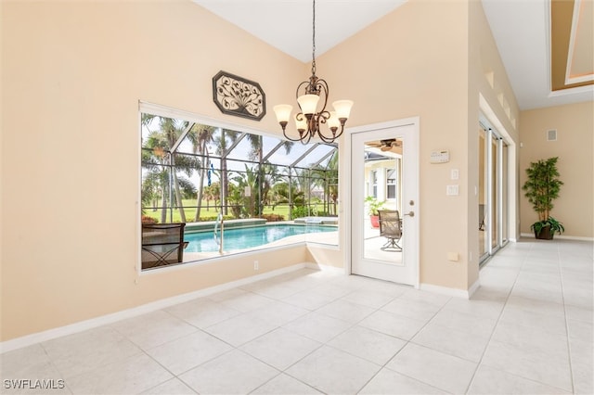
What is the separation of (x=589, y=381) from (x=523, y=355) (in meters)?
0.37

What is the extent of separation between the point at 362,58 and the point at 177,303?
4181mm

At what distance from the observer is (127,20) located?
9.67 feet

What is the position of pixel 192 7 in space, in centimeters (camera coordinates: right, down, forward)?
(-122, -221, 346)

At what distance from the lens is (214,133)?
5.09 metres

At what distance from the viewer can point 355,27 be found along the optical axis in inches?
173

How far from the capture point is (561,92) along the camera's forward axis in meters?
7.34

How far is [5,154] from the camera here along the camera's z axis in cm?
230

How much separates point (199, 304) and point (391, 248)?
2700mm

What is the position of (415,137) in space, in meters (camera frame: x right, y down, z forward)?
(1.56, -0.79, 3.92)

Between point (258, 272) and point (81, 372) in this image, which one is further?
point (258, 272)

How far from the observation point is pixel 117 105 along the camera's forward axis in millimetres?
2904

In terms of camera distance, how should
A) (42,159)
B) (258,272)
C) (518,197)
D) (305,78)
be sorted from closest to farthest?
(42,159), (258,272), (305,78), (518,197)

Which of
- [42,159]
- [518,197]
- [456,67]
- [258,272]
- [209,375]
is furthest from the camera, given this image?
[518,197]

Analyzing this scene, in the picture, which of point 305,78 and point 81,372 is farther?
point 305,78

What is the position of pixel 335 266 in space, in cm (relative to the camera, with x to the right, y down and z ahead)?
(62, 112, 480)

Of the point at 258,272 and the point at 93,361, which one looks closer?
the point at 93,361

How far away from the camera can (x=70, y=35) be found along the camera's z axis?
103 inches

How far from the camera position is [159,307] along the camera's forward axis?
3229mm

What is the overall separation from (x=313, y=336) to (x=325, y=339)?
12 cm

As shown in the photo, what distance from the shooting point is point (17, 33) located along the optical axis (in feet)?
7.73

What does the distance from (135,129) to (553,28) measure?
265 inches

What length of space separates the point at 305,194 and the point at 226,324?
301 centimetres
